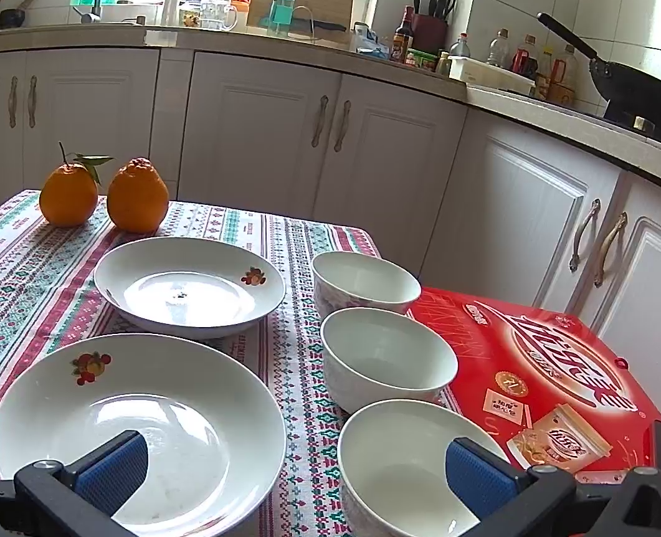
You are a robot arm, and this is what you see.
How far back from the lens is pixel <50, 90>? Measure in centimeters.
~100.1 centimeters.
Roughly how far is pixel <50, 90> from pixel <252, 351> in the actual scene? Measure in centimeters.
~105.7 centimeters.
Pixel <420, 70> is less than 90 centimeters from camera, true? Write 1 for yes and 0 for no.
0
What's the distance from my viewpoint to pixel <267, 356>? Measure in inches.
~15.4 inches.
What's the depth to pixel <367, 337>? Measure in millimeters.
~391 millimeters.
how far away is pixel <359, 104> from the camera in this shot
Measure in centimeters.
~120.4 centimeters.
